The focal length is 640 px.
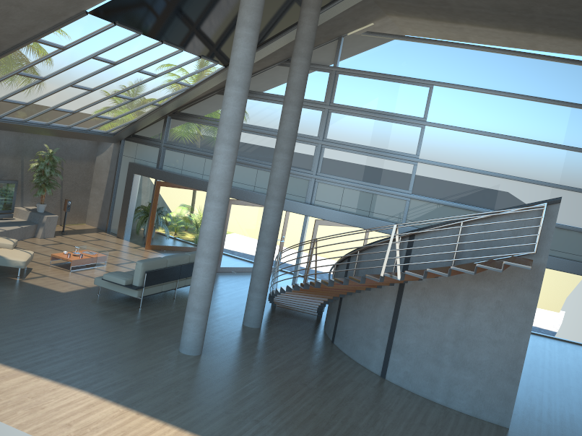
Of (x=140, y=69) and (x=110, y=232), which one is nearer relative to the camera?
(x=140, y=69)

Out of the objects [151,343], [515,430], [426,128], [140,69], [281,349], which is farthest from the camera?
[426,128]

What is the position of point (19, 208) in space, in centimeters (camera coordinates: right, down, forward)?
(-735, -25, 1738)

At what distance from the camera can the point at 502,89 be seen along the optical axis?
1476cm

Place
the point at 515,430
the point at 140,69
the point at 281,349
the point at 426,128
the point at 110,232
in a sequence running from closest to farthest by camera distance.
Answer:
the point at 515,430 → the point at 281,349 → the point at 140,69 → the point at 426,128 → the point at 110,232

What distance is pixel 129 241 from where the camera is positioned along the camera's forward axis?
61.9 feet

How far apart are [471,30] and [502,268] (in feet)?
27.8

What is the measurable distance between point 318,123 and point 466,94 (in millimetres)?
3690

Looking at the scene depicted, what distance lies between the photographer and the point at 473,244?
33.1 feet

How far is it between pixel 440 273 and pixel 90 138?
12.4 meters

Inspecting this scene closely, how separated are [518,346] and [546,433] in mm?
1486

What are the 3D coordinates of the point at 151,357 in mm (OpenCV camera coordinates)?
(-2168, 2179, 10057)

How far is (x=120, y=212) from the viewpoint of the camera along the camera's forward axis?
1902 centimetres

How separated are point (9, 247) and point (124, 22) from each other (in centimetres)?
535

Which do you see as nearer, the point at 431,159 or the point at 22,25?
the point at 22,25

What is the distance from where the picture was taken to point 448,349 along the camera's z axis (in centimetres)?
1028

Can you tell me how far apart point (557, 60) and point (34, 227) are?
13.6 m

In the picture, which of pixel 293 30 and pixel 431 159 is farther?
pixel 431 159

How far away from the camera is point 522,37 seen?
584 inches

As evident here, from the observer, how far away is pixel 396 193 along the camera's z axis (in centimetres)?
1549

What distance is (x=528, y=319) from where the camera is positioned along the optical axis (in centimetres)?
971

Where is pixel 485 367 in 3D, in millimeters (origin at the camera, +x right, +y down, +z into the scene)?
(3031, 2333, 9988)

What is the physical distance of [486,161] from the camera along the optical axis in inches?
587
